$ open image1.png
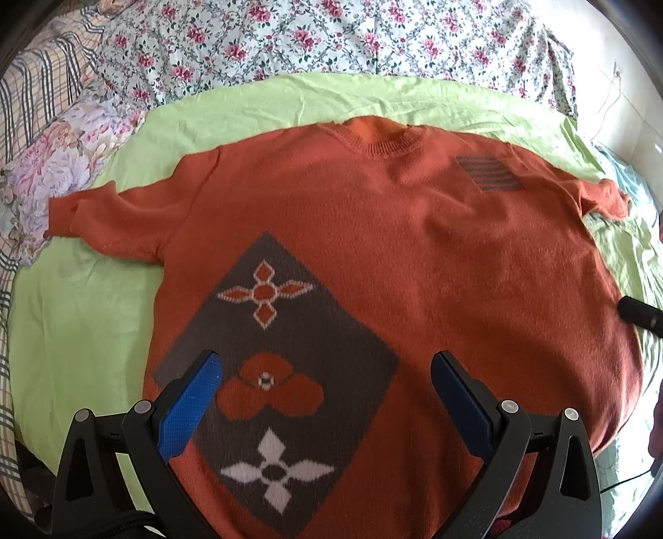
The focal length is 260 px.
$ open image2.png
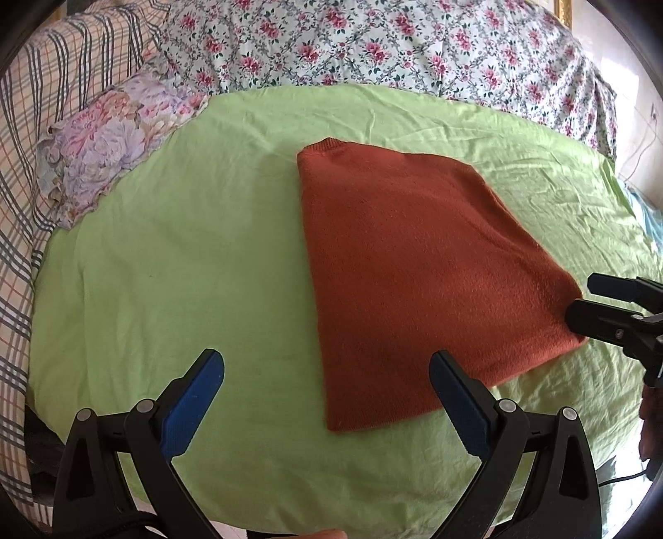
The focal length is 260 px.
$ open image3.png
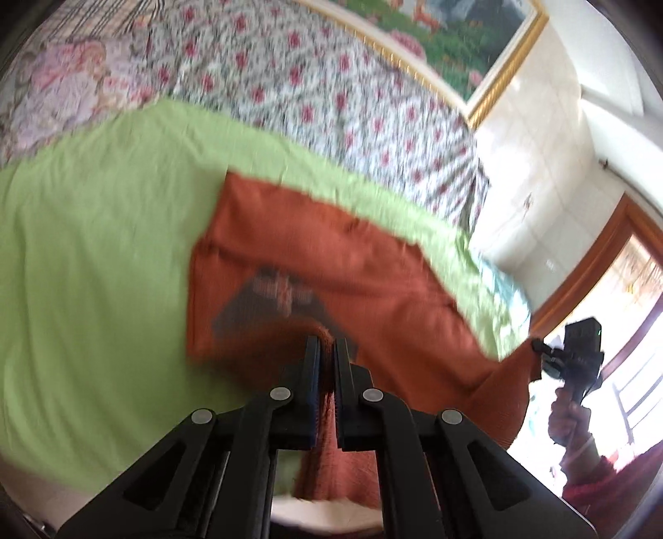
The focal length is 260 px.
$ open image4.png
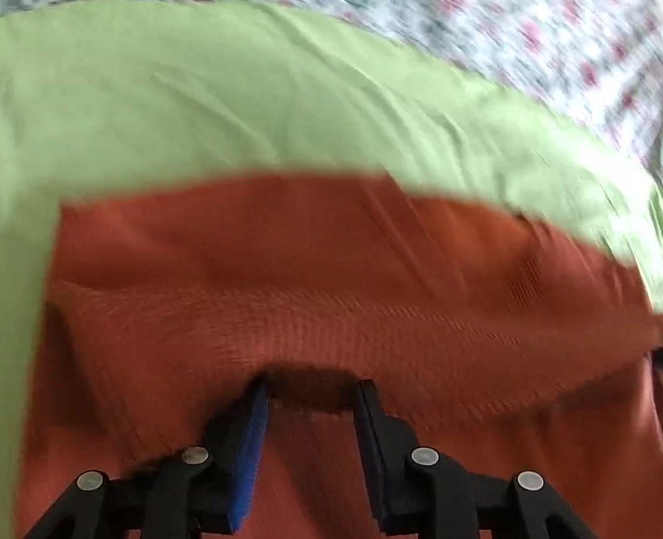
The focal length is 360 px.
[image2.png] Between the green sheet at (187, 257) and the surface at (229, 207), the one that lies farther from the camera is the surface at (229, 207).
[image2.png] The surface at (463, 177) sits 275 millimeters from the camera.
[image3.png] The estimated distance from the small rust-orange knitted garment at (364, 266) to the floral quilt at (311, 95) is 491 millimeters.
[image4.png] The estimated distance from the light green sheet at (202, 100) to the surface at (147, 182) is 81 millimeters.
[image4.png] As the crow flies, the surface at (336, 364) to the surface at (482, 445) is 96 millimeters.
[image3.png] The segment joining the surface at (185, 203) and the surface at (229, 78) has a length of 433 millimeters.
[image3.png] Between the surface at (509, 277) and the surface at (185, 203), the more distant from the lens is the surface at (509, 277).
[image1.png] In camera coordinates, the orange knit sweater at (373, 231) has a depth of 233 millimeters.
